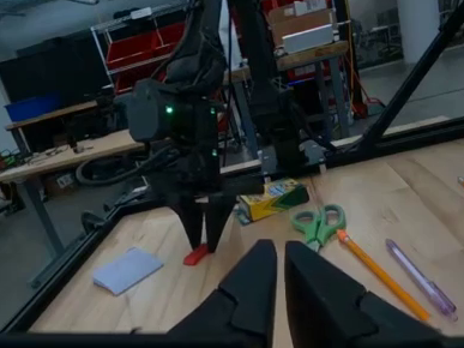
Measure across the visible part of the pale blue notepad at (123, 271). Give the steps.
Actual size ≈ 8.6 cm
Edges: (101, 286), (152, 254)
Size in pixels = √((152 − 101)² + (286 − 254)²) = 60 px
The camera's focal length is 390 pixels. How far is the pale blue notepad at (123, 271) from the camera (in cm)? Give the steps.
Distance from the camera = focal length × actual size / size in pixels = 390 × 8.6 / 60 = 55.9 cm
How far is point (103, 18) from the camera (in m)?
4.964
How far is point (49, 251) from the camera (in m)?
3.376
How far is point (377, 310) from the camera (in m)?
0.067
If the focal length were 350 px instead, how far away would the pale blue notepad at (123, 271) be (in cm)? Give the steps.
Distance from the camera = focal length × actual size / size in pixels = 350 × 8.6 / 60 = 50.2 cm
